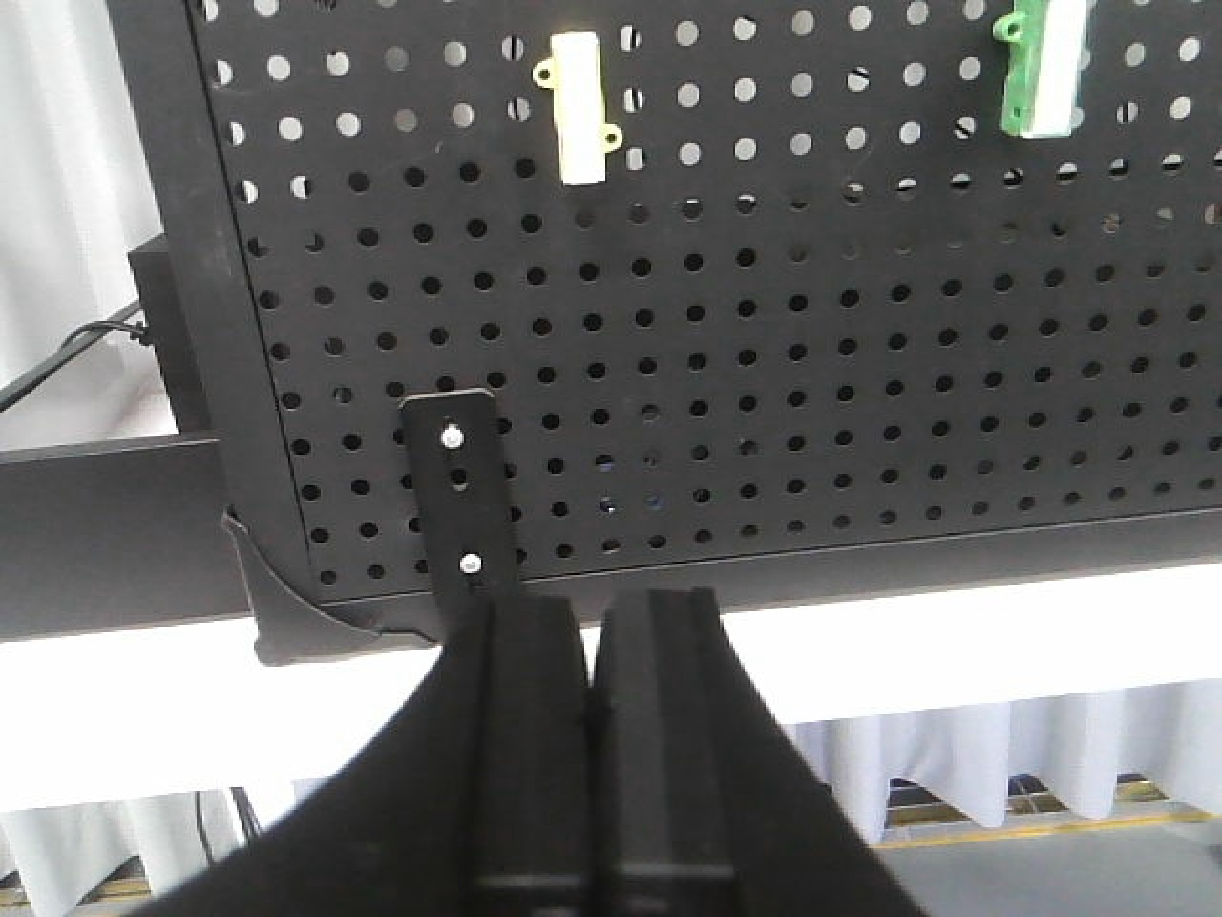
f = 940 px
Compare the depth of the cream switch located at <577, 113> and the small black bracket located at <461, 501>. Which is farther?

small black bracket

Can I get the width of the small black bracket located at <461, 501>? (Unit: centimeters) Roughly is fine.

3

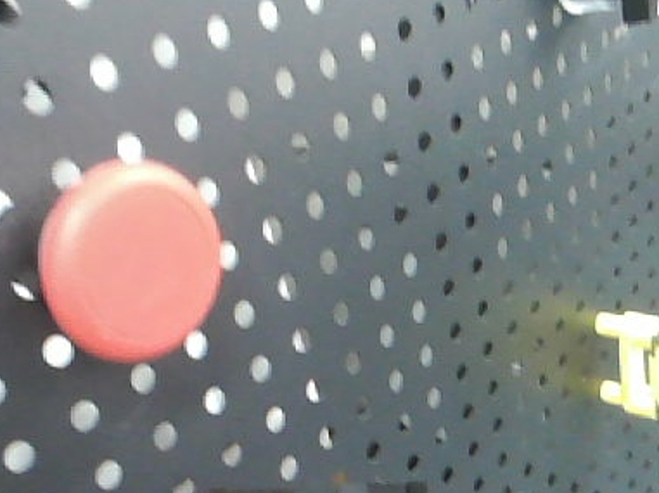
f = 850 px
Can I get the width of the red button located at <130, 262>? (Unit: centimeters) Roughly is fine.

4

